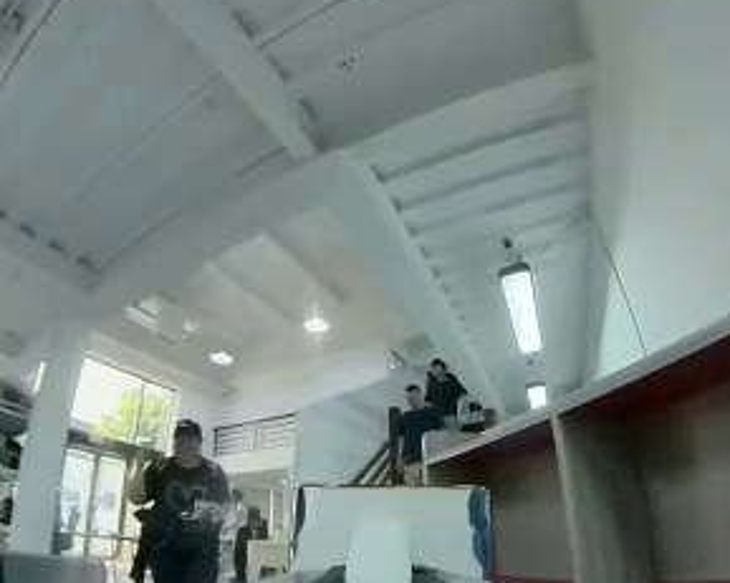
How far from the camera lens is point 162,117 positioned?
1799 millimetres

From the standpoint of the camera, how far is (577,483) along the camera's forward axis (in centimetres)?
32.2

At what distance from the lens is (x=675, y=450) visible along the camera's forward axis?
31.0 centimetres

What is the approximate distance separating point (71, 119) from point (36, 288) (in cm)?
156.4

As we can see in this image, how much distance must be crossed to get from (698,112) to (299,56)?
4.958ft

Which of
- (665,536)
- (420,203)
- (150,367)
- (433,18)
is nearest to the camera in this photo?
(665,536)

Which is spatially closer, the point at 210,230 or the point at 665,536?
the point at 665,536

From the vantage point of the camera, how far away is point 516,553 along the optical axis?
0.503 metres

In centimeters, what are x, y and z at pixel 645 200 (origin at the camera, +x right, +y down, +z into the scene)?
(107.9, -39.8, 129.6)

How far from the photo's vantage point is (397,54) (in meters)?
1.615

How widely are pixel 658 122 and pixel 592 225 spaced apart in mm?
1456

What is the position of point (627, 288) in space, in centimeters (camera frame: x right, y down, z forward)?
(137.4, -6.0, 177.2)

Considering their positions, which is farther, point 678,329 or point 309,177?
point 309,177

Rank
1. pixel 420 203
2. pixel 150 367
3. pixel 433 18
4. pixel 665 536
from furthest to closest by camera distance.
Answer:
pixel 150 367
pixel 420 203
pixel 433 18
pixel 665 536

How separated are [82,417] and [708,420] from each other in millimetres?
5386

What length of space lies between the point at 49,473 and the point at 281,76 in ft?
9.657

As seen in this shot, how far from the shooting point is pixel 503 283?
234.6 centimetres

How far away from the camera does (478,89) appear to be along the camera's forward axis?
61.84 inches

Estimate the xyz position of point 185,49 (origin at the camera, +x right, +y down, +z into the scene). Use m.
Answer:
(-0.783, -1.091, 1.533)

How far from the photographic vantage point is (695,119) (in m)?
0.772

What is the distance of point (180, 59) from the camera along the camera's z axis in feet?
5.147

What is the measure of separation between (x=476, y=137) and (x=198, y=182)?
5.102 ft

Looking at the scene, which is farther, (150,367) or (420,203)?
(150,367)
